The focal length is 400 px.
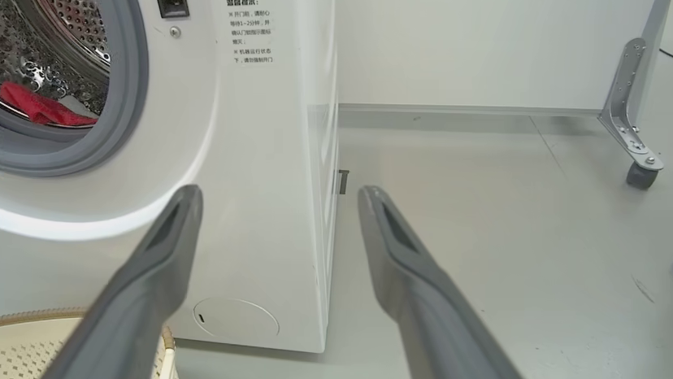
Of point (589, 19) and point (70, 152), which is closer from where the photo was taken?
point (70, 152)

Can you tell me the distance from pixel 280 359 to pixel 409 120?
66.9 centimetres

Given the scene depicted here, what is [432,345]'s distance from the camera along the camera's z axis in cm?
6.9

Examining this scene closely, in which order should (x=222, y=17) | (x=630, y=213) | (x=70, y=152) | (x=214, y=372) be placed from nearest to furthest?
(x=222, y=17)
(x=70, y=152)
(x=214, y=372)
(x=630, y=213)

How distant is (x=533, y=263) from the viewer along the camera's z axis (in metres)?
0.684

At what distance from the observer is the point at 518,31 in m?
0.807

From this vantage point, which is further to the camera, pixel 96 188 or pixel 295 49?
pixel 96 188

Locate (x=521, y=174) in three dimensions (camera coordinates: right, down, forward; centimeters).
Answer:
(35.8, -3.2, 85.9)

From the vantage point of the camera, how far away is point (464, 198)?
80.0 centimetres

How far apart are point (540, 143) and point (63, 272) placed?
0.932 m

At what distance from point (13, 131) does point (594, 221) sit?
0.882 m

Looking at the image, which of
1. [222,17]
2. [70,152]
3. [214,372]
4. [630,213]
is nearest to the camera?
[222,17]

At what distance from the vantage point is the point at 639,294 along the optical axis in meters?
0.641

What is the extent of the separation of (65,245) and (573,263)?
28.25 inches

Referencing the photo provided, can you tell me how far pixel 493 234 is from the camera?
72.9 centimetres

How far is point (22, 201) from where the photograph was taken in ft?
1.283

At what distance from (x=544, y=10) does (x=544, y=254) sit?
0.440 m

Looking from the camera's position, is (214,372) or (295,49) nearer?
(295,49)

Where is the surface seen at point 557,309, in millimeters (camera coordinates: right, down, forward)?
(302, 164, 621)

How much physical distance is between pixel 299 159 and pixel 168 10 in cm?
14.8

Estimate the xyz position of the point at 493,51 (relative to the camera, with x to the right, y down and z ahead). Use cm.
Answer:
(30.9, -27.5, 83.8)

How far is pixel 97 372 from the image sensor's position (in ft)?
0.174

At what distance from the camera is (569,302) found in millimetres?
630
